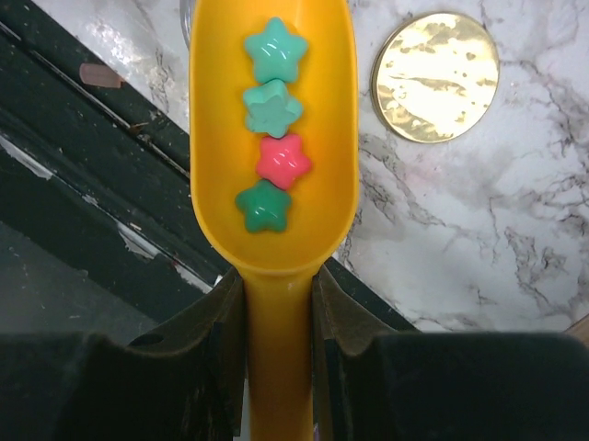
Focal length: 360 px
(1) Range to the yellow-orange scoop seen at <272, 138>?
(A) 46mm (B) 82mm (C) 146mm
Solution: C
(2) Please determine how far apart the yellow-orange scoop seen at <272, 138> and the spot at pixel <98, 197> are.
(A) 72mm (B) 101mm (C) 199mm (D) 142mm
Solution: C
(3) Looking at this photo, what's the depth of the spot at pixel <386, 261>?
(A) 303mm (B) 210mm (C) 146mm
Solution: A
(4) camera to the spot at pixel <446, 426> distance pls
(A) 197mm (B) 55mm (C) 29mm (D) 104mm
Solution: C
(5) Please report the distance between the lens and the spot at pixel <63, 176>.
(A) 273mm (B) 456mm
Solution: A
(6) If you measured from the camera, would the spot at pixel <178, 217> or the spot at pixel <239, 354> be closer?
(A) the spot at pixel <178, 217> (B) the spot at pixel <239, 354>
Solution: B
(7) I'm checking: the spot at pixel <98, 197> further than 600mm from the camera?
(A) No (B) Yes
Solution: A
